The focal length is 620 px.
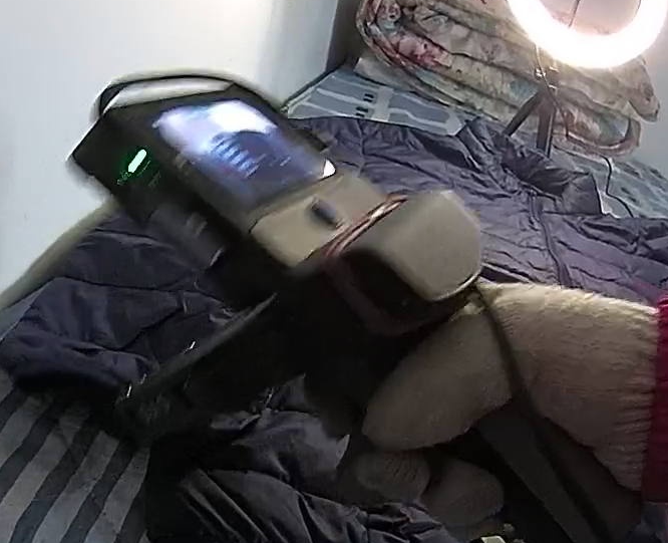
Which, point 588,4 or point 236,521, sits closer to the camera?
point 236,521

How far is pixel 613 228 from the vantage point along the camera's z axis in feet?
2.586

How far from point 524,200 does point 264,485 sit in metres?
0.641

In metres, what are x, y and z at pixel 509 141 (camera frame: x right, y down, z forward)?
(0.258, -0.192, 0.866)

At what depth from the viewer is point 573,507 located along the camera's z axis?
0.165 metres

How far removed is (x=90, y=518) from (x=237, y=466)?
69 millimetres

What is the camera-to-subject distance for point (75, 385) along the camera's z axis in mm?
279

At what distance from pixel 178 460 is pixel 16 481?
7.4 centimetres

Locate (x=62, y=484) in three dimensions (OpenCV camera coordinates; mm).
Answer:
(-118, 93, 242)

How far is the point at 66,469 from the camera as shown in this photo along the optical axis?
0.249 meters

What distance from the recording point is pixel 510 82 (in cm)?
136.9

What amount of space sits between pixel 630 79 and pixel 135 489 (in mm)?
1417

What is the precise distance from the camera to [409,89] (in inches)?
55.68

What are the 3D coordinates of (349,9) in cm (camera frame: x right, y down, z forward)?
(6.2, -62.0, 138.5)

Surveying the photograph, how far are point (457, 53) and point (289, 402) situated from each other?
4.060ft

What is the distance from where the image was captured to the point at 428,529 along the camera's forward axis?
0.863 ft

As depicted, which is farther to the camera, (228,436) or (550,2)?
(550,2)

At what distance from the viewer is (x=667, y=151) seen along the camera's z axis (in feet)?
5.750

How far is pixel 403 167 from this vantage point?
75.7 centimetres

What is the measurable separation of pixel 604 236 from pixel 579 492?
67.4 centimetres
